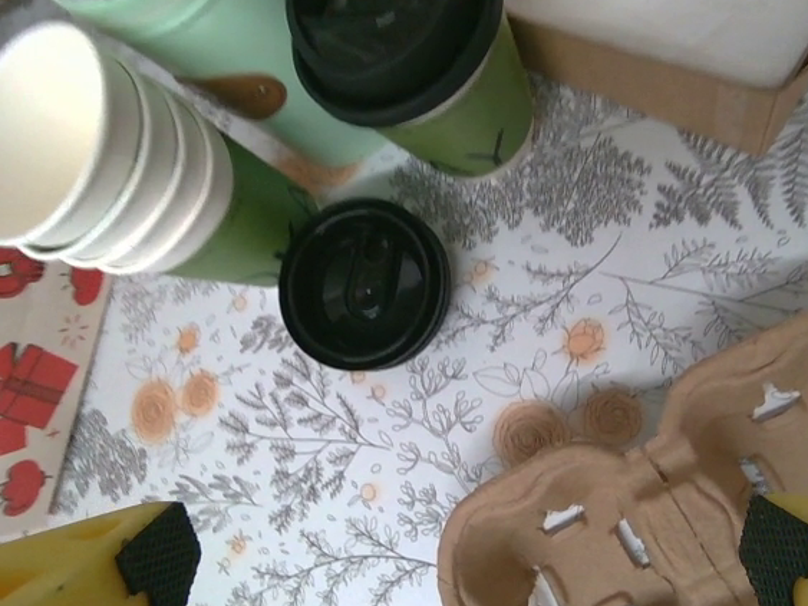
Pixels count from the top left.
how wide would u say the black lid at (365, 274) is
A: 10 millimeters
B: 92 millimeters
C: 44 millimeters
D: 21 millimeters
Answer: B
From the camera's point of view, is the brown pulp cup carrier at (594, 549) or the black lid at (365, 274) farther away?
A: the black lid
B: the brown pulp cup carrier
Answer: A
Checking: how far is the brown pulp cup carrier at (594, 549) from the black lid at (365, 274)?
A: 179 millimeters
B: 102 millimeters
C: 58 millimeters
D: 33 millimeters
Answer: A
